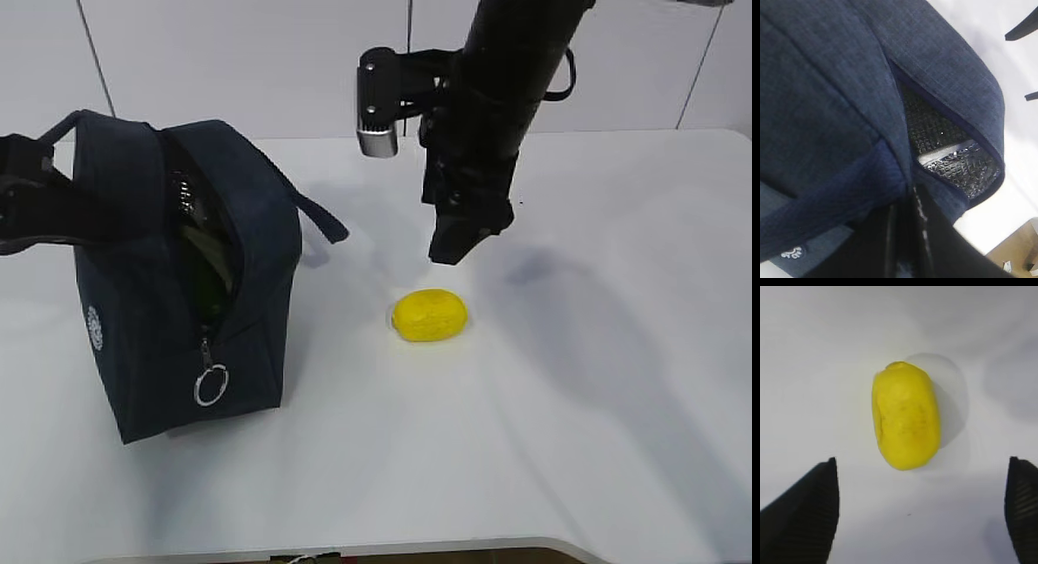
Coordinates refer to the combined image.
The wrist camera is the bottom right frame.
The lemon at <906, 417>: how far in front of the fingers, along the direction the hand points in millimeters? Counting only the direction the gripper points, the lemon at <906, 417> is ahead of the jaw tips by 81 millimetres.
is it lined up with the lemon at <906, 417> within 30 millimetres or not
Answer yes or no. yes
